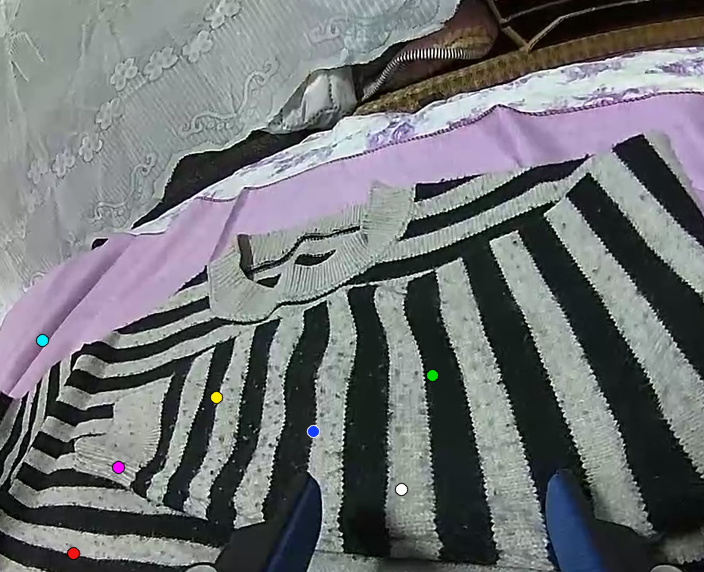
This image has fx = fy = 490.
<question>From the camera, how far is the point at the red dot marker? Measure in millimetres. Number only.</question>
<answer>184</answer>
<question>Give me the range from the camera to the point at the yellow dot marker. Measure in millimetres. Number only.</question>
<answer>225</answer>
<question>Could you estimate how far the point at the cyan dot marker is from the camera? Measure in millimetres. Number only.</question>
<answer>465</answer>
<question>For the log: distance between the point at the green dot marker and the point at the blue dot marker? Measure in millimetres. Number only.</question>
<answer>48</answer>
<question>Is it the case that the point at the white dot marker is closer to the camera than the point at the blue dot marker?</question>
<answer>Yes</answer>
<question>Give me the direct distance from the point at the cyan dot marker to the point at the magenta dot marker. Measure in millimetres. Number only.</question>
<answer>334</answer>
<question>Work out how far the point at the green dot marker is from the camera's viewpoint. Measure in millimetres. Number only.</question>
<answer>169</answer>
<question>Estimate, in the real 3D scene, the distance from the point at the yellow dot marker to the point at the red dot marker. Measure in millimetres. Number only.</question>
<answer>111</answer>
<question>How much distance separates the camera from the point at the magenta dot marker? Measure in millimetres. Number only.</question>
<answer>221</answer>
